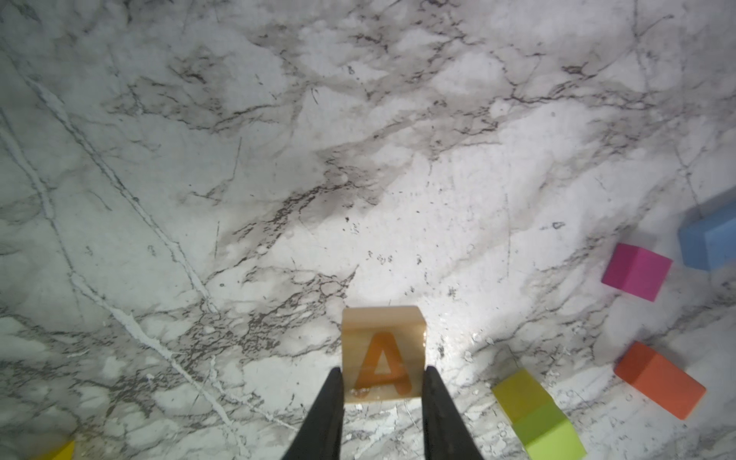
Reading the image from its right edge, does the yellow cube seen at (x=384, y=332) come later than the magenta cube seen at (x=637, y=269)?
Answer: yes
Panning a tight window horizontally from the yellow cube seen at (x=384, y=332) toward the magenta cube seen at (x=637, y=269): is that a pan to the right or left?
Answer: right
